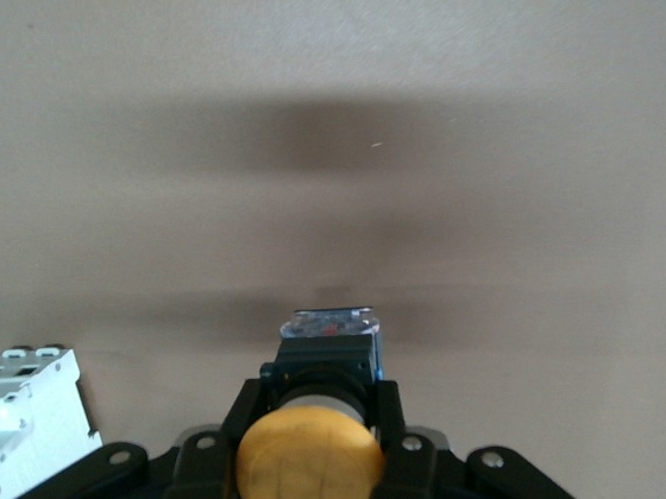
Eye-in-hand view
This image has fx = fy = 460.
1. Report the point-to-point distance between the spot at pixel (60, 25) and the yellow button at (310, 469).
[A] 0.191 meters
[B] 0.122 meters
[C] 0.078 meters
A
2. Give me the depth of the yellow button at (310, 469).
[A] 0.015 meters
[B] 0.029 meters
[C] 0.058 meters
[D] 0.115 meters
D
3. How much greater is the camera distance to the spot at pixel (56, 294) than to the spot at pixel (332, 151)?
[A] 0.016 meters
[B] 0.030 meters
B
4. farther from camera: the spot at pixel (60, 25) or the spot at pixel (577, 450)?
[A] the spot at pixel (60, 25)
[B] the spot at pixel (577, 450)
B
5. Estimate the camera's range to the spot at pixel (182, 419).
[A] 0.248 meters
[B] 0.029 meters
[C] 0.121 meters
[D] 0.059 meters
A
